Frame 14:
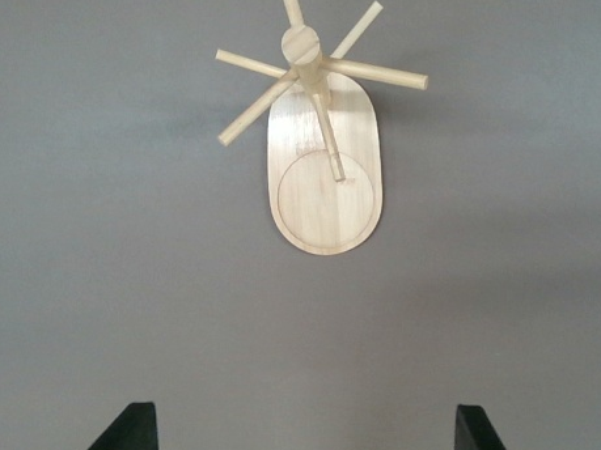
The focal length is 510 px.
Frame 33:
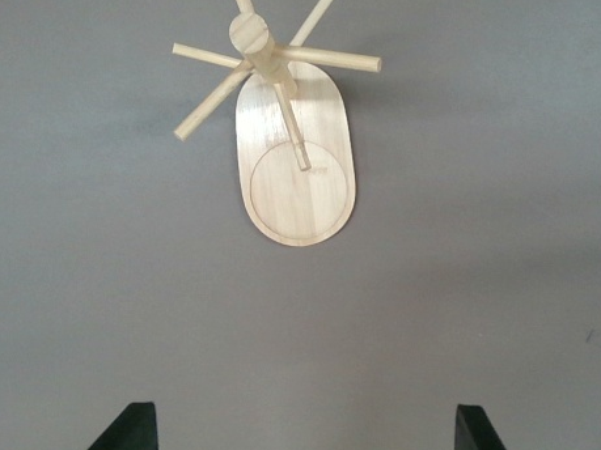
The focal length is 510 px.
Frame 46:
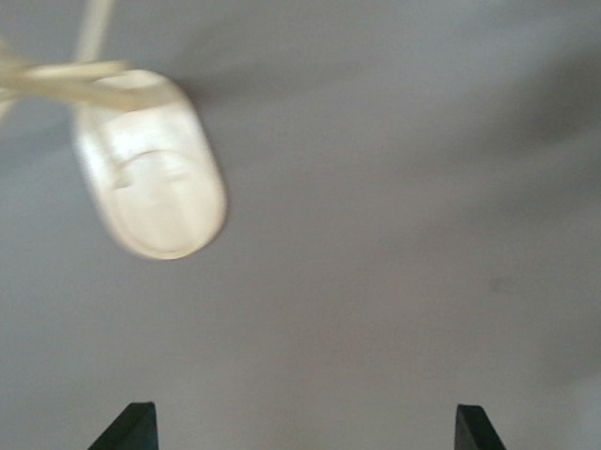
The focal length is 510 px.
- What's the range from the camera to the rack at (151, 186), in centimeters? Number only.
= 60.3
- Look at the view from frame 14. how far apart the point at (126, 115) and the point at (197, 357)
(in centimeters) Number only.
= 31.8
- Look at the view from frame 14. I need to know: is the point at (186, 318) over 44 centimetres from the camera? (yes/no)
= Yes
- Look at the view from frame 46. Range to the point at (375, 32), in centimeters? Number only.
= 58.8
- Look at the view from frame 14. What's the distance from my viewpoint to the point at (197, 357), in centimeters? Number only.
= 67.1
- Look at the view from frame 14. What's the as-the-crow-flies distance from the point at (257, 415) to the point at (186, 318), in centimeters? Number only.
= 16.1
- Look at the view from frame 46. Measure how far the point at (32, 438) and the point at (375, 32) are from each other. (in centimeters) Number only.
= 66.0
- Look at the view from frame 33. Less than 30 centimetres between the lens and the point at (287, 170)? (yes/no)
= No
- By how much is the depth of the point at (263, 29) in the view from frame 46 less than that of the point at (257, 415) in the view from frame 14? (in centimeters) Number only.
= 8.9
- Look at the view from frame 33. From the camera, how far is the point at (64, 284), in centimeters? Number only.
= 66.0
